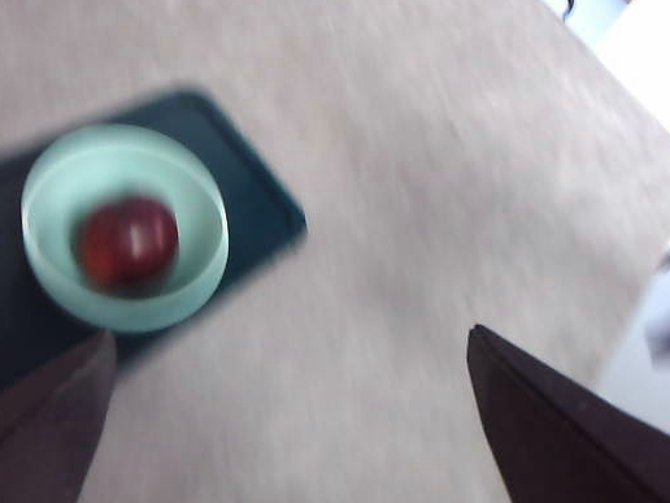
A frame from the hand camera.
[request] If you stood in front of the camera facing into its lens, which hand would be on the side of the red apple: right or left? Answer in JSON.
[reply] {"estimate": "right"}
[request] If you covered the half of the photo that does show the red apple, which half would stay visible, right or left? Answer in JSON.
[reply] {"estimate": "right"}
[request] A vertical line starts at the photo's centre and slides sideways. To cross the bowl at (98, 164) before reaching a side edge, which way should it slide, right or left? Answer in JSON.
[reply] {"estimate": "left"}
